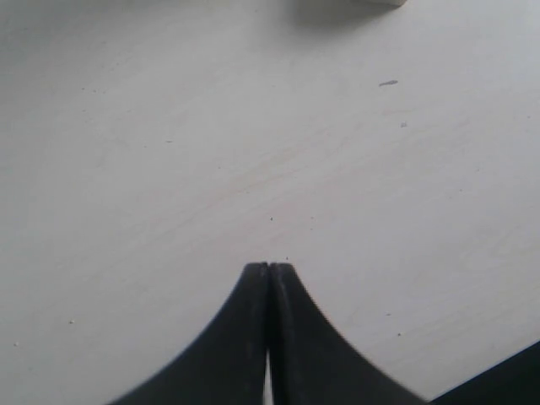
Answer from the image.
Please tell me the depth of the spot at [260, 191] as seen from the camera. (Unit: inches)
11.8
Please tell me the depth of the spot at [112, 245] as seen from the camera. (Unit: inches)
11.6
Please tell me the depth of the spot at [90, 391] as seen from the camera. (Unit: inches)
11.5
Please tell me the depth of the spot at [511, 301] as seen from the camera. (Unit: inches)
11.9
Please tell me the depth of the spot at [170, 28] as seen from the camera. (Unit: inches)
11.8
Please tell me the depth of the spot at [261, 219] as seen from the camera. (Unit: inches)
11.8
